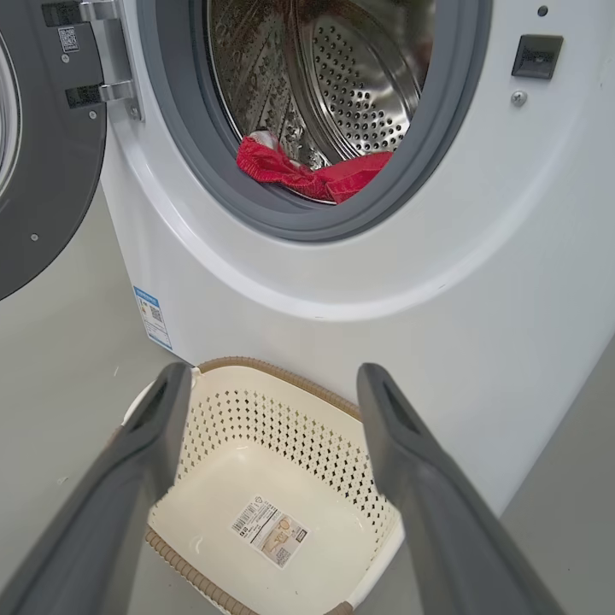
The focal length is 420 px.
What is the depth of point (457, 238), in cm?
31.9
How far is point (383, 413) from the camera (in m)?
0.09
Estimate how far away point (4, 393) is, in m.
0.75
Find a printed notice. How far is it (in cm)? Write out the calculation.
Pixel: (266, 526)
Opposite edges: (243, 509), (297, 551)
Span in the image = sqrt((297 - 243)**2 + (551 - 509)**2) = 68 px
True span ~ 8.4 cm
Depth = focal length * true span / span in the image = 420 * 8.4 / 68 = 51.9 cm
